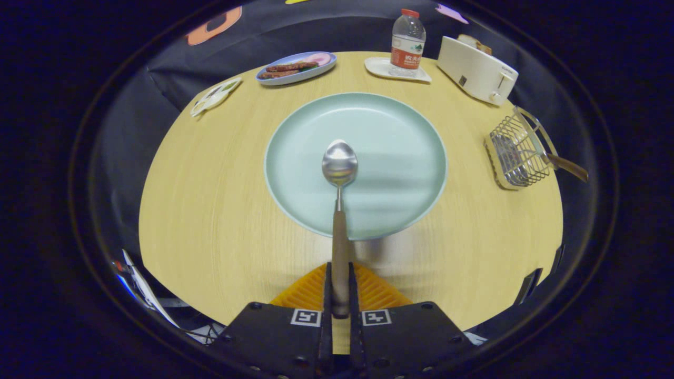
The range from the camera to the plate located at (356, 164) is 17.8 centimeters.
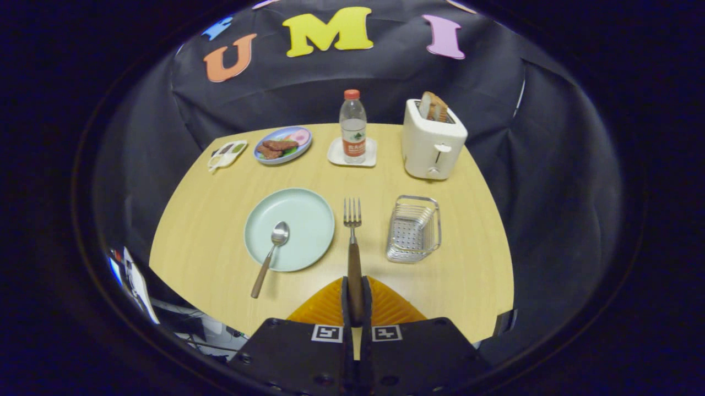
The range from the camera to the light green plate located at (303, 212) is 37.4 centimeters.
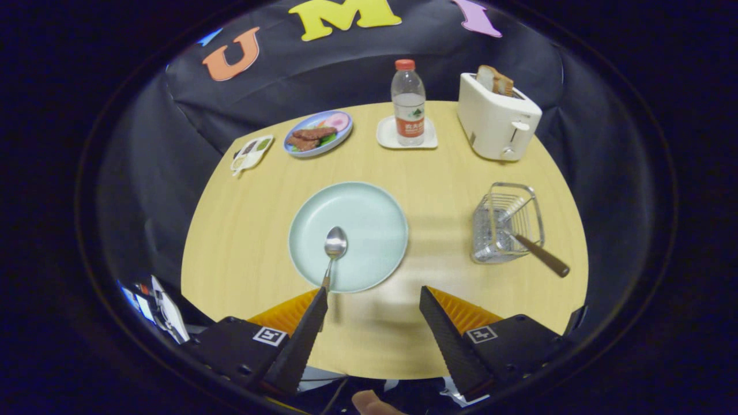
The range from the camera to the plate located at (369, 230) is 30.2 centimeters.
